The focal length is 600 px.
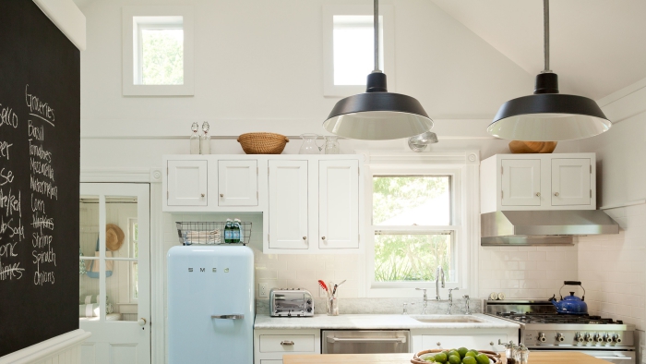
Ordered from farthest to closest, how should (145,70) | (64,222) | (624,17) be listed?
(145,70) → (624,17) → (64,222)

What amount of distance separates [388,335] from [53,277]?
2.74 metres

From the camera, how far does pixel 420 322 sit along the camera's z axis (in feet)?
14.8

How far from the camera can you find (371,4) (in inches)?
205

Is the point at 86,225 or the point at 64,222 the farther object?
the point at 86,225

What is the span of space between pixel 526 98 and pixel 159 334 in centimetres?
379

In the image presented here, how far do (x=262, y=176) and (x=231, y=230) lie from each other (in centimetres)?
49

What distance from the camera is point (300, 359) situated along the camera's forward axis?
10.4 ft

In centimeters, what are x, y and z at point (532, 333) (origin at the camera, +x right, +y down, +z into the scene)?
(152, 109, 432)

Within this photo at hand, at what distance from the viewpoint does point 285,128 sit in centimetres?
513

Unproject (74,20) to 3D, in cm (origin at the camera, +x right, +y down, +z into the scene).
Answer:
(-107, -70, 258)

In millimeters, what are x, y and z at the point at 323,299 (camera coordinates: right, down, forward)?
(4, 990, 5031)

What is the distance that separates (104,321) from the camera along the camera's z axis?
4887 mm

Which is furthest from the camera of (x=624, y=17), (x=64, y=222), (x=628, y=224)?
(x=628, y=224)

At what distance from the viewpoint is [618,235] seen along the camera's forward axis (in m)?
4.56

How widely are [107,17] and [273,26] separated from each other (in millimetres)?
1422

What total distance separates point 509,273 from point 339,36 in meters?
2.55

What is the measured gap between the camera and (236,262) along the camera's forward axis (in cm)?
442

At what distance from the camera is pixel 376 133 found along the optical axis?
267 cm

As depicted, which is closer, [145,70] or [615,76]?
[615,76]

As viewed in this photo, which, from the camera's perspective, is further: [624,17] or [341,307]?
[341,307]

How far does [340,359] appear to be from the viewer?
3170 mm

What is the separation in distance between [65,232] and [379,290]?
10.3 feet
